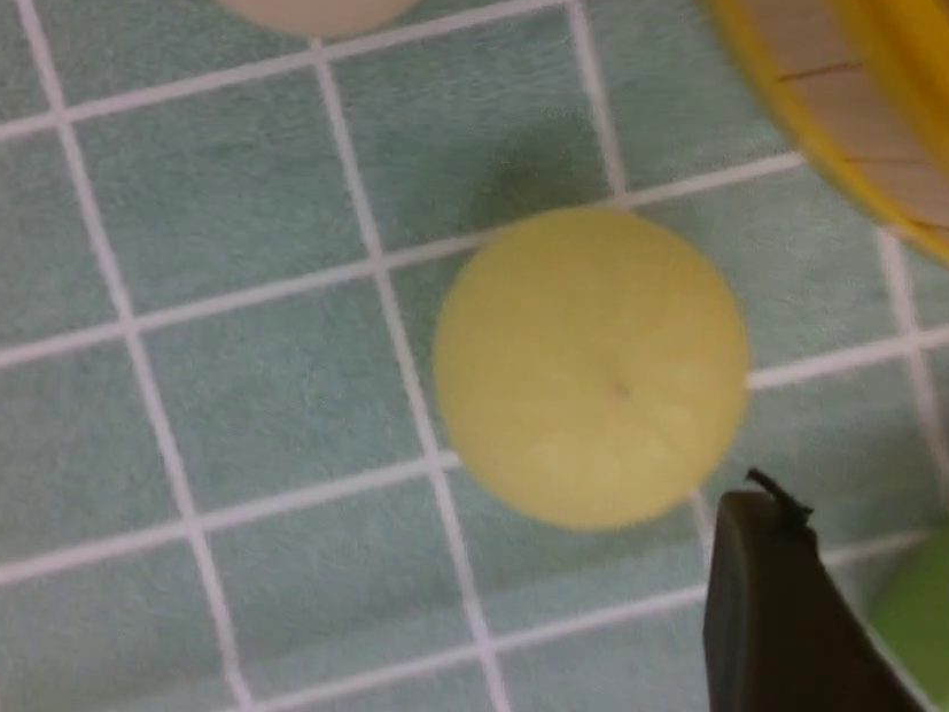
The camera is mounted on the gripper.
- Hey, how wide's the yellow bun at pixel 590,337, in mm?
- 55 millimeters
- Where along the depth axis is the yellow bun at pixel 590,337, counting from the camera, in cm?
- 17.2 centimeters
